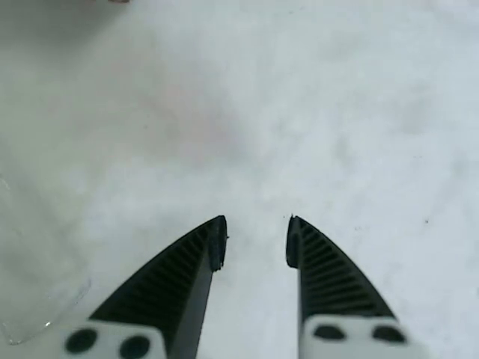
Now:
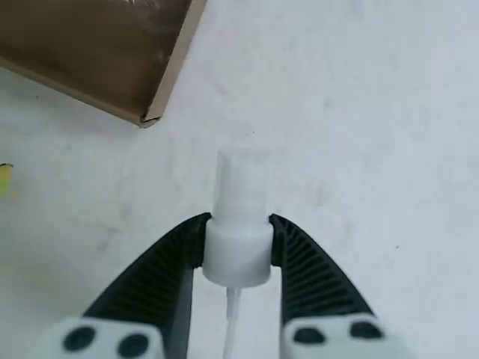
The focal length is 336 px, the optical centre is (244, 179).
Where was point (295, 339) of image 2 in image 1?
on the gripper
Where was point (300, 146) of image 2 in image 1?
[385, 25]
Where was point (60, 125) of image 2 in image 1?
out of view
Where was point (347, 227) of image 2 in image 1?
[462, 165]
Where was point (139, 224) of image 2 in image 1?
[127, 181]
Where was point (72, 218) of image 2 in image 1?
[27, 176]
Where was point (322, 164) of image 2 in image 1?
[424, 57]
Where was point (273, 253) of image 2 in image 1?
on the gripper
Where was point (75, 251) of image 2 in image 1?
[40, 226]
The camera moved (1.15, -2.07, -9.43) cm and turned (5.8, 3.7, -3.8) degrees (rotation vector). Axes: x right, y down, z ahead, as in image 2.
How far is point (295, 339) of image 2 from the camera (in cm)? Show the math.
Match in image 1: it moves with the camera, so can't triangulate
Depth ≈ 7.4 cm
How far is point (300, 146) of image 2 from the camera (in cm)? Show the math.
Match in image 1: (385, 25)
Lens distortion: small
With the camera's turn undone = (385, 25) rotated by (-5.8, -3.7, 3.8) degrees = (363, 76)
Parallax in y = 76 - 146 = -70 px
Pixels from centre = 76 - 179 = -103 px
Depth = (focal length * move down - pixels from centre * move ahead) / parallax = (336 * (-2.07) - (-103) * (-9.43)) / (-70) = (-695.52 - 971.29) / (-70) = -1666.81 / (-70) = 23.8 cm
